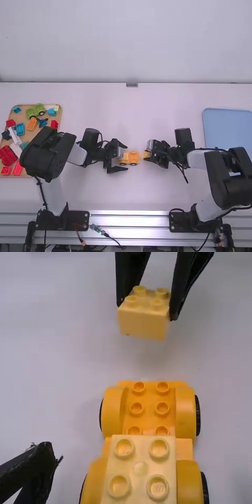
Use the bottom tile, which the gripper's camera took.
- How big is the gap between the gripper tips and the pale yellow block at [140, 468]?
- I'd put it at 0.9 centimeters.
